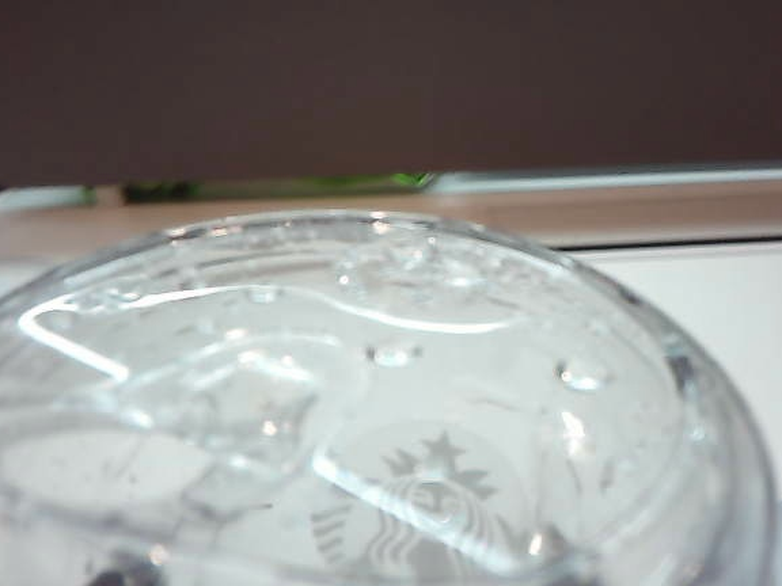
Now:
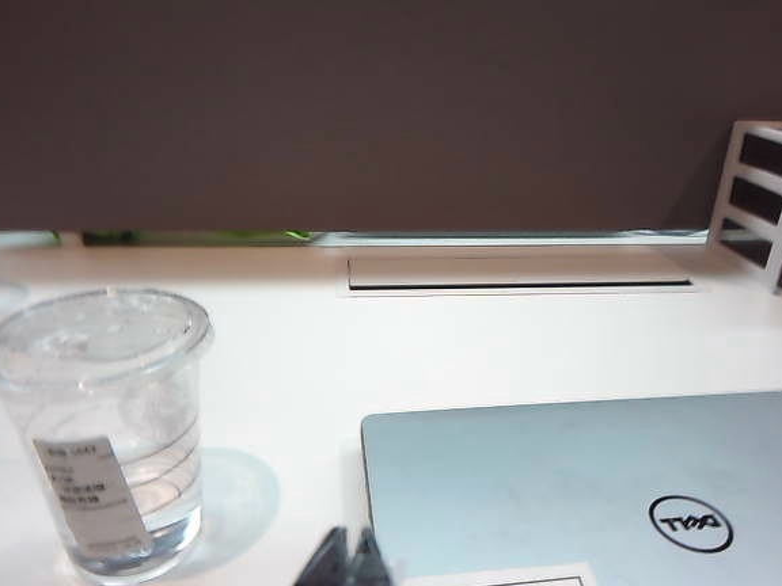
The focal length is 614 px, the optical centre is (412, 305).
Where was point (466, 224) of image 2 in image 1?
[636, 156]
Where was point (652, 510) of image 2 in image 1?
out of view
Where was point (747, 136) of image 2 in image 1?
out of view
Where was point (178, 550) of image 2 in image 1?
out of view
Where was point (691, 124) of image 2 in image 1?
out of view
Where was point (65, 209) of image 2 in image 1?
[96, 152]
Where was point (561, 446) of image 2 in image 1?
out of view
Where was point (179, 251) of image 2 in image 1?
[253, 206]
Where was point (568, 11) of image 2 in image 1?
out of view
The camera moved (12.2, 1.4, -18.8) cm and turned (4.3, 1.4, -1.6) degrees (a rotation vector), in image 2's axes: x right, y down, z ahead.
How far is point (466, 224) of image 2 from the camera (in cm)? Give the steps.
Same point in image 1: (636, 156)
Lens distortion: small
Corrected for the turn = (636, 156) rotated by (-4.3, -1.4, 1.6) degrees = (619, 211)
Disparity in x = 619 - 466 = 153 px
Pixels from centre = 619 - 412 = 207 px
Depth = (focal length * move right - pixels from centre * move ahead) / disparity = (614 * 12.2 - 207 * (-18.8)) / 153 = (7490.8 - (-3891.6)) / 153 = 11382.4 / 153 = 74.4 cm
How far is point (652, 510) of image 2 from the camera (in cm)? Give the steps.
Same point in image 1: out of view, so can't triangulate
Estimated depth: about 32.2 cm
